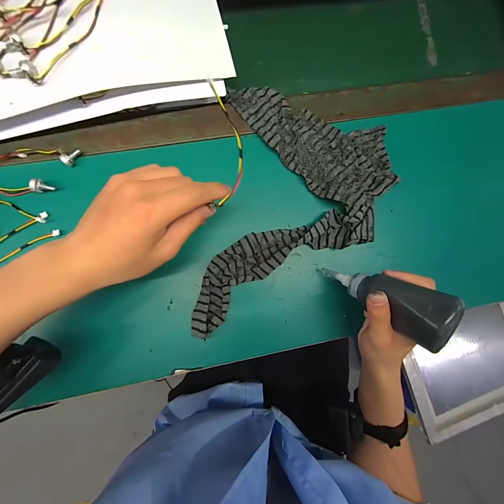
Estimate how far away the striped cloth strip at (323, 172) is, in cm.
35.5
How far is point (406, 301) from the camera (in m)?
0.273
